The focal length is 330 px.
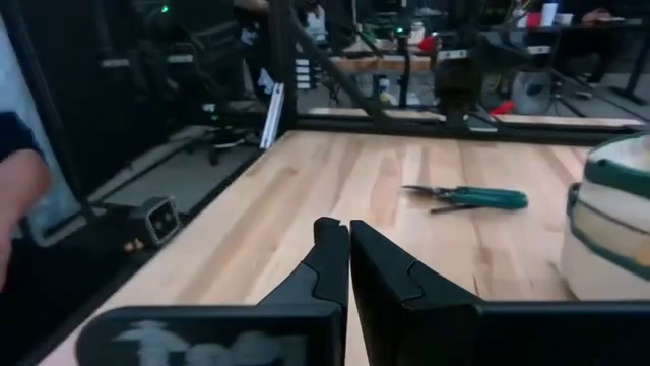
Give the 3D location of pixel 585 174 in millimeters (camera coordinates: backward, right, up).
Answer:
(-271, 217, 5)

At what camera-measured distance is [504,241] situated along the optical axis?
0.391 metres

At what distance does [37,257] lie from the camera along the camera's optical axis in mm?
409

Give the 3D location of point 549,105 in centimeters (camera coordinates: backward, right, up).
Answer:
(-299.0, 207.2, 68.9)

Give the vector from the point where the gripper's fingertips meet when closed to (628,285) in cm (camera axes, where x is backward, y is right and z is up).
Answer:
(-12.9, 21.2, -5.8)

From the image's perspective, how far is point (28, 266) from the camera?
396 mm

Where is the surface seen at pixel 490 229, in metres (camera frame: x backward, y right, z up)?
(-0.414, 0.210, -0.061)

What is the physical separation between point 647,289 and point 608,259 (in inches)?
1.04

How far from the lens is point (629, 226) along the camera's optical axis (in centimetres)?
23.3

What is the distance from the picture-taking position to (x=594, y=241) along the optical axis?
0.843ft

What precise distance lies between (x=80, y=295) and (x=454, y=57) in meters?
0.570

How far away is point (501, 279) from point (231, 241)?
314mm

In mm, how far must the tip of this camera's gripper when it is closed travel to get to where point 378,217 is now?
349

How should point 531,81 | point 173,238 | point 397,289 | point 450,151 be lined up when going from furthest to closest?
point 531,81 → point 450,151 → point 173,238 → point 397,289

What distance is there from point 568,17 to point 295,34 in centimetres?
373.0

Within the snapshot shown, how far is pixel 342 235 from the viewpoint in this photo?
9.1 centimetres

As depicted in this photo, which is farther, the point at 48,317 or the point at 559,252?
the point at 559,252

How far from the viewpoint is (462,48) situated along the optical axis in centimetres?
48.1

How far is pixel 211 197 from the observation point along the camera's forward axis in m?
0.521

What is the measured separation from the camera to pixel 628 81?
11.442 feet

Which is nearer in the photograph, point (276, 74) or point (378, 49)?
point (276, 74)

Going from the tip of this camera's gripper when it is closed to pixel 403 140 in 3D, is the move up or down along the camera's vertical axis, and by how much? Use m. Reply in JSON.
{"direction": "up", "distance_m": 0.100}

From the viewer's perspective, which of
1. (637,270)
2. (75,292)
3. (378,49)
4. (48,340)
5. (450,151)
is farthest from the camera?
(378,49)

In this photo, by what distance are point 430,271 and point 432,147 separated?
23.74 inches

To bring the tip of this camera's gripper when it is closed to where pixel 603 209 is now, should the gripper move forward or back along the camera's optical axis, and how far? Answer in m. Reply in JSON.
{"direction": "forward", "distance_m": 0.140}

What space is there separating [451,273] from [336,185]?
0.760 ft

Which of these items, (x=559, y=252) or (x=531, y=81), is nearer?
(x=559, y=252)
